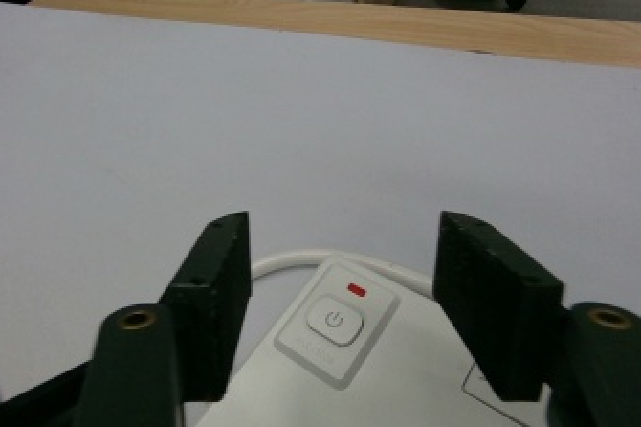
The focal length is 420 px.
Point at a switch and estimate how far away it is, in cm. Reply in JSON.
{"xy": [333, 318], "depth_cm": 14.0}
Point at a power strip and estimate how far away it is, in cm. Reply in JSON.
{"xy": [360, 374], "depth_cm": 13.0}
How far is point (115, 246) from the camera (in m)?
0.211
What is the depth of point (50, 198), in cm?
24.2
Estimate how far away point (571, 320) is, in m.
0.067
